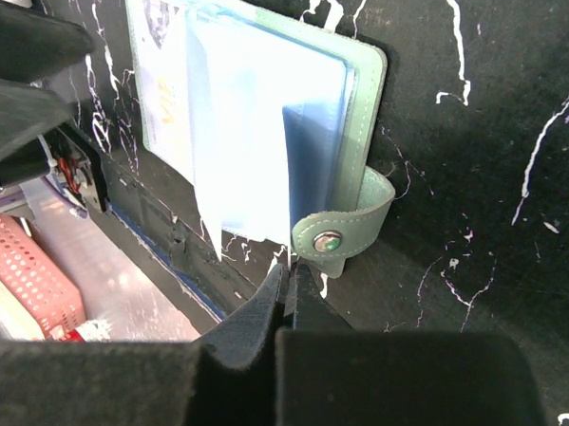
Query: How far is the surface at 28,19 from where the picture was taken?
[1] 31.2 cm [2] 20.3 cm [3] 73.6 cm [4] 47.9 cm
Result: [2]
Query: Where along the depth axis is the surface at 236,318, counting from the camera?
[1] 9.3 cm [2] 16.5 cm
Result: [1]
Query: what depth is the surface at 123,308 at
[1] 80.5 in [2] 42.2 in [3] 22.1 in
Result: [3]
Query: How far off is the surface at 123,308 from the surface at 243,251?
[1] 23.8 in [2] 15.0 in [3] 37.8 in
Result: [2]
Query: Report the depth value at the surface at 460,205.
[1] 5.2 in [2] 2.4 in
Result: [1]
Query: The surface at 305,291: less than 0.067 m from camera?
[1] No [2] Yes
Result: [1]
